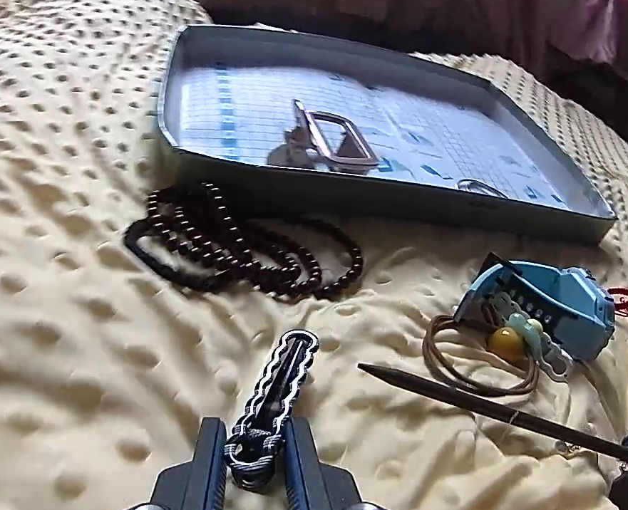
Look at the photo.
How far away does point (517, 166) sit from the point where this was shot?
About 383 millimetres

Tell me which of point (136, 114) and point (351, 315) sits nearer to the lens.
Point (351, 315)

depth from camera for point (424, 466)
About 116 millimetres

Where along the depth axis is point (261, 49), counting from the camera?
About 394 millimetres

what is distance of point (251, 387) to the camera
About 128 millimetres

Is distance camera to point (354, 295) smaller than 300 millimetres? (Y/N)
Y

